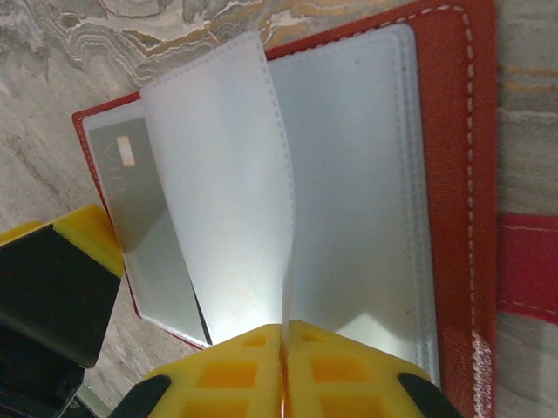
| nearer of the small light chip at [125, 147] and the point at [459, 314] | The point at [459, 314] |
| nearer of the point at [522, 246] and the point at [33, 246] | The point at [522, 246] |
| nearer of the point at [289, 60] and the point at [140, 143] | The point at [289, 60] |
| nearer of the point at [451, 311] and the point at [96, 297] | The point at [451, 311] |
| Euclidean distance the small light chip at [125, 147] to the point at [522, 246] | 125 mm |
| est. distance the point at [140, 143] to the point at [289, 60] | 64 mm |
